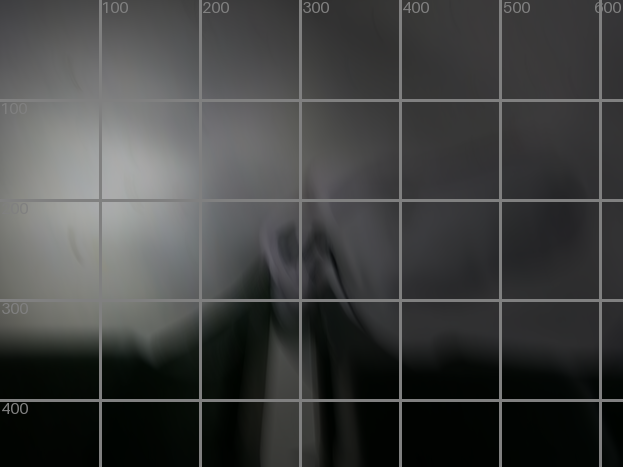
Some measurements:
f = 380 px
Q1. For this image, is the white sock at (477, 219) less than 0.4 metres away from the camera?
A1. yes

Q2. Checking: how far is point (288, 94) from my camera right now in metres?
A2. 0.125 metres

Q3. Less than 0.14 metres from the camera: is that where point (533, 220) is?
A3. no

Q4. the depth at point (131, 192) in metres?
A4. 0.117 metres

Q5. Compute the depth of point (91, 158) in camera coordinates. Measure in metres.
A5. 0.107 metres

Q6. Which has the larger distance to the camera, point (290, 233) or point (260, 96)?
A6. point (290, 233)

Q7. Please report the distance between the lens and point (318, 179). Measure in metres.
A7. 0.147 metres

